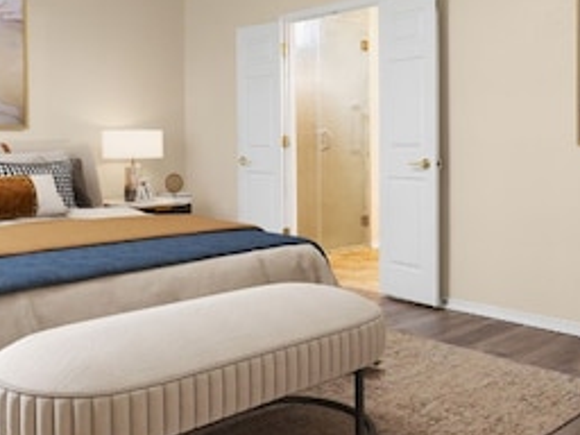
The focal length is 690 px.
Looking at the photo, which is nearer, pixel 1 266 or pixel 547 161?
pixel 1 266

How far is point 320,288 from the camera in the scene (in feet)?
8.45

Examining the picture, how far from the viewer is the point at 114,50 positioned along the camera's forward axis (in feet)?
17.9

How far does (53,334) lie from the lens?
192cm

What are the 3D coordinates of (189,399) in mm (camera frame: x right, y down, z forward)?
(-274, 472, 1845)

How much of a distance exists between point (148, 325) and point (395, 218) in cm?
291

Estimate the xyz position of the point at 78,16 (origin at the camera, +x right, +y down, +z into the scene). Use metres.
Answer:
(-1.69, -1.60, 5.17)

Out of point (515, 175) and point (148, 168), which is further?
point (148, 168)

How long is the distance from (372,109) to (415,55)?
8.35 feet

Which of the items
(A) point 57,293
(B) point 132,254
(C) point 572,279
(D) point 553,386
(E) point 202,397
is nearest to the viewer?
(E) point 202,397

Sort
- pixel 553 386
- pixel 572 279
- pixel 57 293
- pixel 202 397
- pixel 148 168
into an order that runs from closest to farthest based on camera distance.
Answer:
1. pixel 202 397
2. pixel 57 293
3. pixel 553 386
4. pixel 572 279
5. pixel 148 168

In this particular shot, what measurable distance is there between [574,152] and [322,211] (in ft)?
9.20

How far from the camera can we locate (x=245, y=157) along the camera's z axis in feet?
18.6

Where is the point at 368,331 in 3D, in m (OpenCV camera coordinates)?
(0.24, 0.37, 2.41)

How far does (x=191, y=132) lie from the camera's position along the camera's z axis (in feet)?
20.0

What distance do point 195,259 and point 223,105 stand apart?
128 inches

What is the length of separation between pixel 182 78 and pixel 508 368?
3782 mm

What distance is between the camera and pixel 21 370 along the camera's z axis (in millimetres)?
1730

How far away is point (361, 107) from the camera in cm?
688

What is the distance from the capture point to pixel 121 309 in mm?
2438

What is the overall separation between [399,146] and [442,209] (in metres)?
0.48

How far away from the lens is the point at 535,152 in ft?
13.5

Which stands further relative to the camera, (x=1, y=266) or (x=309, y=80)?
(x=309, y=80)
